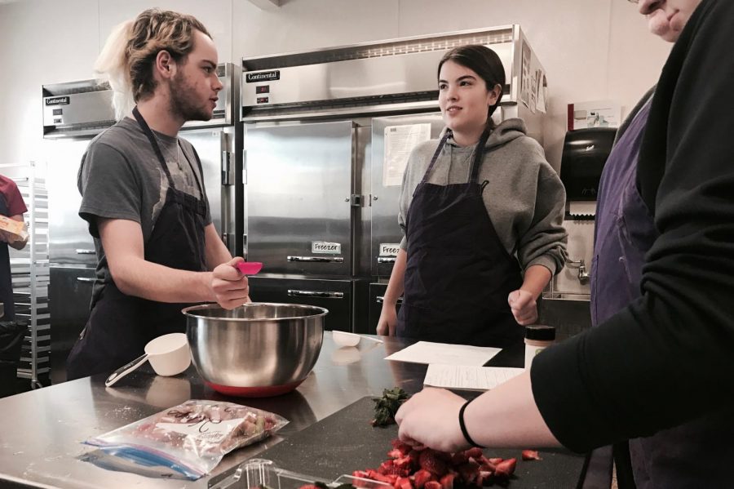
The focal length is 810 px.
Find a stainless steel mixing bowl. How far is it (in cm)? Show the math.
Pixel: (255, 345)
Opposite edges: (192, 347), (320, 344)
Span in pixels = √((320 − 192)² + (347 − 344)²) = 128 px
True span ≈ 24.0 cm
Depth = focal length × true span ÷ span in pixels = 810 × 24.0 ÷ 128 = 151.9 cm
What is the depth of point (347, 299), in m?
3.41
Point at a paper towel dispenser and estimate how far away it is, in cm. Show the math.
Pixel: (585, 161)
Opposite edges: (572, 200), (595, 127)
Span in pixels = √((595 − 572)² + (200 − 127)²) = 77 px
True span ≈ 31.5 cm
Depth = focal length × true span ÷ span in pixels = 810 × 31.5 ÷ 77 = 331.4 cm
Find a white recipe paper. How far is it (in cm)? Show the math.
Pixel: (444, 353)
Opposite edges: (386, 357), (499, 352)
Span in pixels = √((499 − 386)² + (357 − 352)²) = 113 px
True span ≈ 26.9 cm
Depth = focal length × true span ÷ span in pixels = 810 × 26.9 ÷ 113 = 192.8 cm
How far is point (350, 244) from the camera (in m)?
3.45
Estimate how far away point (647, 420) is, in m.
1.03
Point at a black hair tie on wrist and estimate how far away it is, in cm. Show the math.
Pixel: (465, 427)
Opposite edges: (462, 406), (472, 446)
Span in pixels = √((472 − 462)² + (446 − 406)²) = 41 px
True span ≈ 5.7 cm
Depth = focal length × true span ÷ span in pixels = 810 × 5.7 ÷ 41 = 112.6 cm
